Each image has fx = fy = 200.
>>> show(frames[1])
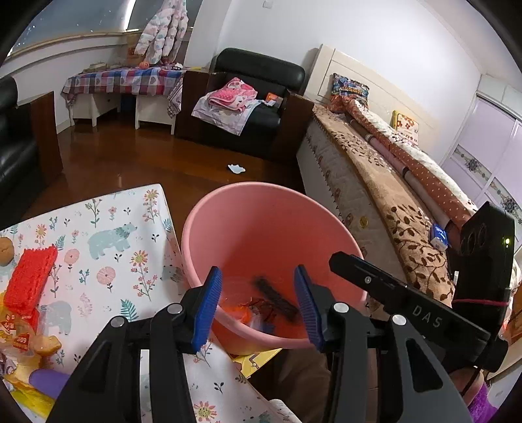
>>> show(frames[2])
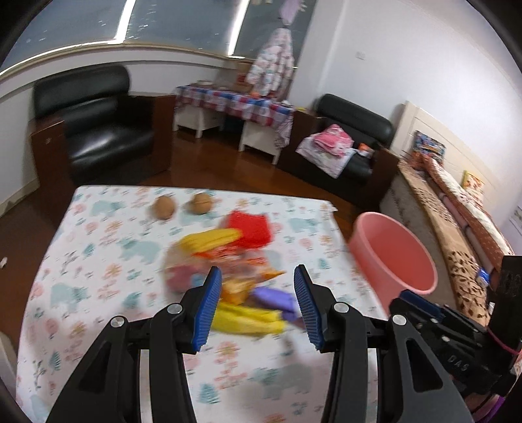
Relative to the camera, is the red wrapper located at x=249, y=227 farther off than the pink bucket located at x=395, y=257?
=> No
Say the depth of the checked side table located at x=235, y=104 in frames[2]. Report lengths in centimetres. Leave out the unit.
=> 153.3
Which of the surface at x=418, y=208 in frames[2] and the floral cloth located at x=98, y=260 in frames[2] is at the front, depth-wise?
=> floral cloth located at x=98, y=260 in frames[2]
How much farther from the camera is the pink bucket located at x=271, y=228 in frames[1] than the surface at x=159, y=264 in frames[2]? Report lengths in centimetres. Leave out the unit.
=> 10.2
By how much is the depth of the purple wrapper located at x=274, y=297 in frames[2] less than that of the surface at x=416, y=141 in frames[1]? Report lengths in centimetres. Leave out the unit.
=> 130.5
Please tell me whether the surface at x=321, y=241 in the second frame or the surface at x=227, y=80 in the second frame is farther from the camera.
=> surface at x=227, y=80 in the second frame
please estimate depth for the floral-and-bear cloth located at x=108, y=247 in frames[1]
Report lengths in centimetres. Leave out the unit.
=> 17.9
